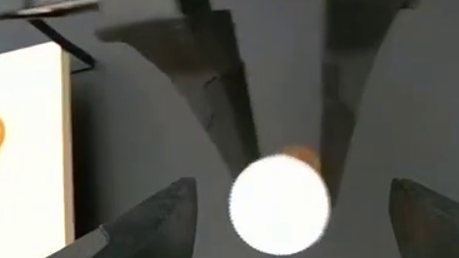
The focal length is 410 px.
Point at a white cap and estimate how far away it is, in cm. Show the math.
Pixel: (280, 208)
Edges: (257, 160), (302, 250)
Size in the image = √((302 − 257)² + (250 − 160)²) = 101 px
Real size ≈ 2.6 cm
Distance = focal length × real size ÷ size in the image = 410 × 2.6 ÷ 101 = 10.6 cm
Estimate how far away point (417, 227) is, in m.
0.090
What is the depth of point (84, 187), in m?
0.350
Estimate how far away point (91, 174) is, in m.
0.351
